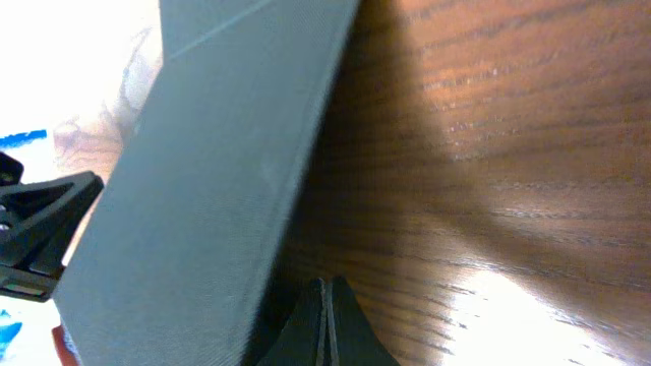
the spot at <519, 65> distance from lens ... 8.7 cm
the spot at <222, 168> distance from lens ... 12.2 cm
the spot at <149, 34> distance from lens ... 27.6 cm
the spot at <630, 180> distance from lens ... 7.4 cm
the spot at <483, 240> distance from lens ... 9.8 cm
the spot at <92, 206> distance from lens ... 26.6 cm
